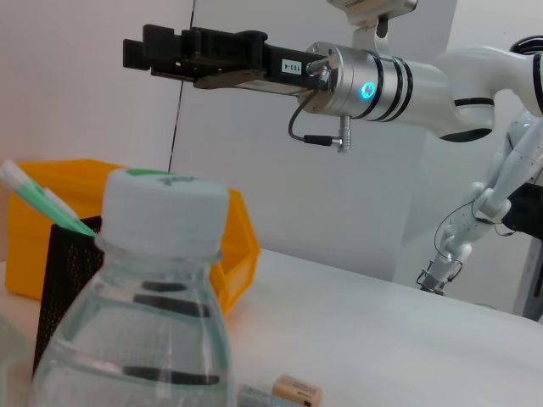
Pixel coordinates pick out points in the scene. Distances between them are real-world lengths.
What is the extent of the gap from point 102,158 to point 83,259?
1.230 feet

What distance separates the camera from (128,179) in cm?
12.8

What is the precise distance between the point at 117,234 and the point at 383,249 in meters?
0.728

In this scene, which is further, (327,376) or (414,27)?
(414,27)

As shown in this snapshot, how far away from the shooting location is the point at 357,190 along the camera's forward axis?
31.99 inches

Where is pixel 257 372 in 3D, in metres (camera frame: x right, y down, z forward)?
(-0.007, 0.135, 0.419)

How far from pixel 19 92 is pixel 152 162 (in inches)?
11.96

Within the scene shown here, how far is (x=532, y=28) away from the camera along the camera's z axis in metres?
2.282

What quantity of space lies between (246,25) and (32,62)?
377mm

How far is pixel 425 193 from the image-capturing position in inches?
96.58

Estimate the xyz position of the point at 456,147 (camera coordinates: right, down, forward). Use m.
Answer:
(0.873, -0.265, 2.393)

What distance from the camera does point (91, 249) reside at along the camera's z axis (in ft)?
1.069

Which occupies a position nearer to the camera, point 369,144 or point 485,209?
point 369,144

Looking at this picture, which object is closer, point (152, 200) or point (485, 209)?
point (152, 200)

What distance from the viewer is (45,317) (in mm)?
339

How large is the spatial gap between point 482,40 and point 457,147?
0.487 m

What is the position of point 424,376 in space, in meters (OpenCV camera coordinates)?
(0.142, 0.154, 0.468)

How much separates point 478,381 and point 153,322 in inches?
17.04

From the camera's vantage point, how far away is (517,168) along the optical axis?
1.720 metres

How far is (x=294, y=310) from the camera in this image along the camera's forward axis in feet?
1.884

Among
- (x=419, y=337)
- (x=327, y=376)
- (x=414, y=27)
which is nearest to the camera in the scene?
(x=327, y=376)

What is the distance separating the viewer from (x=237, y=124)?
2.756 ft

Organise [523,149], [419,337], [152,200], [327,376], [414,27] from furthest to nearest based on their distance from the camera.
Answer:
[523,149], [414,27], [419,337], [327,376], [152,200]
